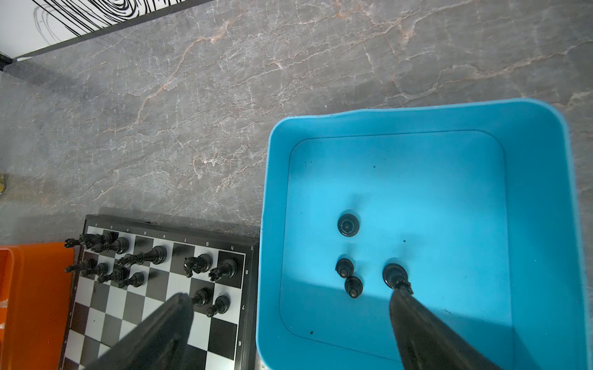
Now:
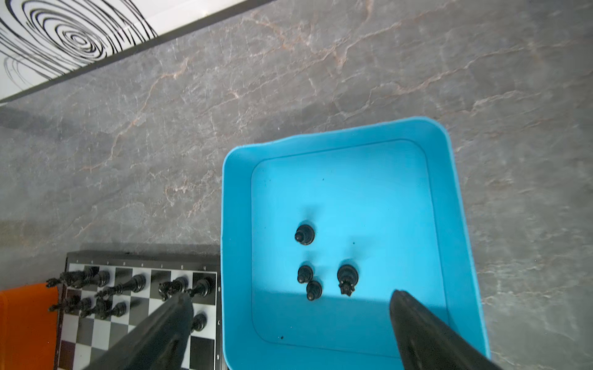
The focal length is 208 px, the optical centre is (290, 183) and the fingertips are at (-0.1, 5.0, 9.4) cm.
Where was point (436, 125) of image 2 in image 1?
[547, 108]
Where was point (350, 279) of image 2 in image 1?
[405, 281]
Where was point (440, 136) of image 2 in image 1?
[550, 122]
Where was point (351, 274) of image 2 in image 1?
[403, 275]
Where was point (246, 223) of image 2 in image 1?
[283, 205]
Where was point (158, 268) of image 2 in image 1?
[181, 242]
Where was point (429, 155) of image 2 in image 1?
[512, 151]
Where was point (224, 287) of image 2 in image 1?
[261, 271]
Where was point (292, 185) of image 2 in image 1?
[337, 169]
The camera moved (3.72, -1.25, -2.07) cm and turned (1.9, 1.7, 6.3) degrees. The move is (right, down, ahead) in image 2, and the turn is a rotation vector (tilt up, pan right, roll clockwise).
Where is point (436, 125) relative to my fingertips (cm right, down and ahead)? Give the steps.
In image 1: (547, 108)
Lens distortion: small
Without the rotation = (547, 108) rotated by (-1.9, -1.7, -6.3) degrees = (520, 92)
Disparity in x = 520 - 436 = 84 px
Pixels from centre = 520 - 290 = 230 px
Depth = (focal length * move right - pixels from centre * move ahead) / disparity = (208 * 3.72 - 230 * (-2.07)) / 84 = (773.76 - (-476.1)) / 84 = 1249.86 / 84 = 14.9 cm
Right of the camera ~ 10.6 cm
Down from the camera ~ -3.9 cm
From the fingertips = (right, down, depth) - fingertips = (10.6, -3.9, 14.9) - (-0.1, 5.0, 9.4) = (10.7, -8.9, 5.5) cm
Would closing now pinch that exact spot? no
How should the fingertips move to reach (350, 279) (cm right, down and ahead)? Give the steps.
In image 1: (405, 281)
Lens distortion: small
Without the rotation = (405, 281) rotated by (-1.9, -1.7, -6.3) degrees = (409, 275)
Disparity in x = 409 - 350 = 59 px
Pixels from centre = 409 - 290 = 119 px
Depth = (focal length * move right - pixels from centre * move ahead) / disparity = (208 * 3.72 - 119 * (-2.07)) / 59 = (773.76 - (-246.33)) / 59 = 1020.09 / 59 = 17.3 cm
Right of the camera ~ 5.0 cm
Down from the camera ~ 7.5 cm
From the fingertips = (right, down, depth) - fingertips = (5.0, 7.5, 17.3) - (-0.1, 5.0, 9.4) = (5.1, 2.5, 7.9) cm
Would closing now pinch that exact spot? no
